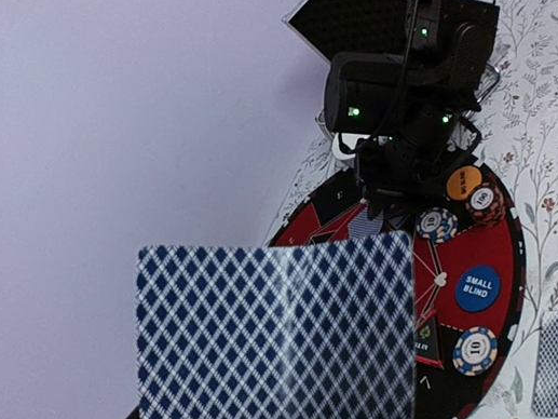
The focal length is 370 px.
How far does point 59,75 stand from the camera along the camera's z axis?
0.531 m

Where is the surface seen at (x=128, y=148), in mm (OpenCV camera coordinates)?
(-257, -106, 591)

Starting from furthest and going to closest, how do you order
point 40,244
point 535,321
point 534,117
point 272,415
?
point 40,244 > point 534,117 > point 535,321 > point 272,415

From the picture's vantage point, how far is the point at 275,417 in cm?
6.1

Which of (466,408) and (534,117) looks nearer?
(466,408)

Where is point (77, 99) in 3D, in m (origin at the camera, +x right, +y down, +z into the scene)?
(-0.344, -0.190, 0.547)

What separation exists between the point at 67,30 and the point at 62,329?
1.718 ft

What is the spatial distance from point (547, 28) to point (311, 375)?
1.970ft

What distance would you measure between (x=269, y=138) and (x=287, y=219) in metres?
0.177

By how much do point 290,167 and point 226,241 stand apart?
8.34 inches

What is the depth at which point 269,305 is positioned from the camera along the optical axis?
66mm

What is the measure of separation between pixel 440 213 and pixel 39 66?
26.04 inches

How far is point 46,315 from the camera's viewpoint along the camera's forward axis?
49.3cm

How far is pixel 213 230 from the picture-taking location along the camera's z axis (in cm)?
66.4

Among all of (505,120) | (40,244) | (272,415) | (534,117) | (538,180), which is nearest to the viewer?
(272,415)

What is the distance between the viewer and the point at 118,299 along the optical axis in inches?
22.09

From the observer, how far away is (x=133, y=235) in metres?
0.586

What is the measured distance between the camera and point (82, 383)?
50.9 centimetres

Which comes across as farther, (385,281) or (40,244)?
(40,244)

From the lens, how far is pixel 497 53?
1.499 ft

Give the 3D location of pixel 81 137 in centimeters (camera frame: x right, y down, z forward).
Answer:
(-33.0, -12.2, 54.8)

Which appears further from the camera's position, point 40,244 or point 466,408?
point 40,244

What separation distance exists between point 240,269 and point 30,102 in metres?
0.627
